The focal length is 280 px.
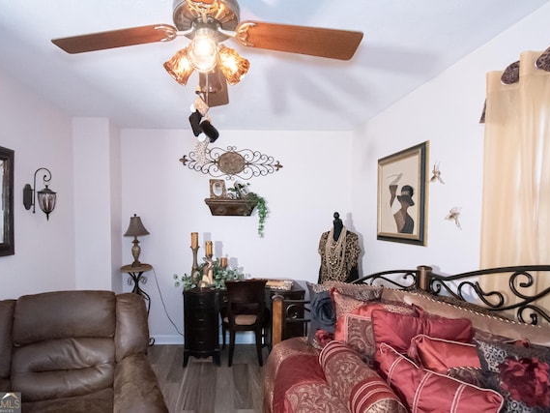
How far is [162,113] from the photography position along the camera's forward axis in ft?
8.85

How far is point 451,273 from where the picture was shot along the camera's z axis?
184cm

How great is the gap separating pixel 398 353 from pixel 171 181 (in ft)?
9.25

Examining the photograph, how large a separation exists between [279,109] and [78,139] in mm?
2085

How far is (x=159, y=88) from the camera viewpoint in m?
2.14

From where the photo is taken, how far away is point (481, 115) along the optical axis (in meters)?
1.53

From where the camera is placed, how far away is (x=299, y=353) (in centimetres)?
171

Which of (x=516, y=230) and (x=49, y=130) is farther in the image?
(x=49, y=130)

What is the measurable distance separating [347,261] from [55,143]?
297 cm

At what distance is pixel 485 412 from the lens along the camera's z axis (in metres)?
0.89

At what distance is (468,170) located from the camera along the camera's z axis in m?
1.72

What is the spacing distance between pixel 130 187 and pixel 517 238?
3393 millimetres

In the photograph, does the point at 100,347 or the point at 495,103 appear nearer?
the point at 495,103

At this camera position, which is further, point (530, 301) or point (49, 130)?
point (49, 130)

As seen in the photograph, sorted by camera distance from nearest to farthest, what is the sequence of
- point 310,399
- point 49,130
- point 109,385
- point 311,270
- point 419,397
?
1. point 419,397
2. point 310,399
3. point 109,385
4. point 49,130
5. point 311,270

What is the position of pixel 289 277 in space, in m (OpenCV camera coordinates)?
(0.17, 0.84, 3.38)

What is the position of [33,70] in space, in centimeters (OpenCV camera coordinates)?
(-165, -93, 189)

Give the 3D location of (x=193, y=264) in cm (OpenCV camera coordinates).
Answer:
(-86, 61, 296)

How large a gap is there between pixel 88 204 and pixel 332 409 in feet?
9.46

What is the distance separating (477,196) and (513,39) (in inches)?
32.2

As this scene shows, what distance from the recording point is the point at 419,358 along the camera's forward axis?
121 cm

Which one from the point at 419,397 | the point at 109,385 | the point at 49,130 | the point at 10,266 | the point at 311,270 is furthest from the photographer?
the point at 311,270

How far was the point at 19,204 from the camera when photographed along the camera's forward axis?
6.92 ft
